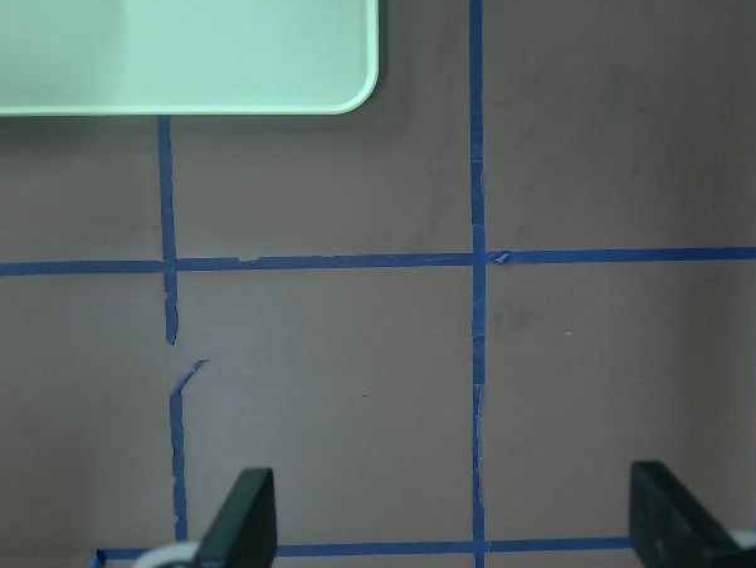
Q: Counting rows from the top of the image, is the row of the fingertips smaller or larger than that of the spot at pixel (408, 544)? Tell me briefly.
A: The row number is smaller for the fingertips.
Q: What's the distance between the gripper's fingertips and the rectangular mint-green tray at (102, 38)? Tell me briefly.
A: The rectangular mint-green tray at (102, 38) sits 17.1 inches from the gripper's fingertips.
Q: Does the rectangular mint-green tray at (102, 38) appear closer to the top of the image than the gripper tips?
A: Yes.
